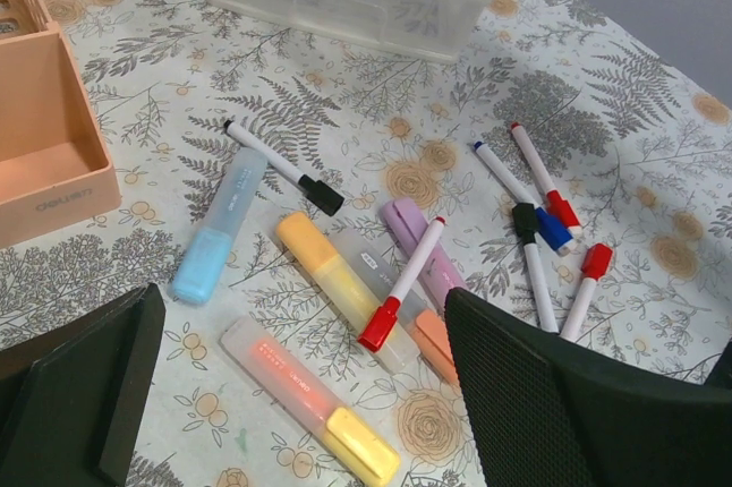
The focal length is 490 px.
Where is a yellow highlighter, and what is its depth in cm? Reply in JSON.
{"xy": [307, 399], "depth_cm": 26.4}
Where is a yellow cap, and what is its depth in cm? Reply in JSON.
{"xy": [354, 442], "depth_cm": 25.3}
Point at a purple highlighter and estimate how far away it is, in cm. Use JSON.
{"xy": [400, 212], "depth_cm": 33.3}
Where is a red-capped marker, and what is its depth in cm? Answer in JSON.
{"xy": [597, 259], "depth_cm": 35.3}
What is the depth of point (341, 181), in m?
0.358
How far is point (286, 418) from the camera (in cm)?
27.0
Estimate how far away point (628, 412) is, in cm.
6.4
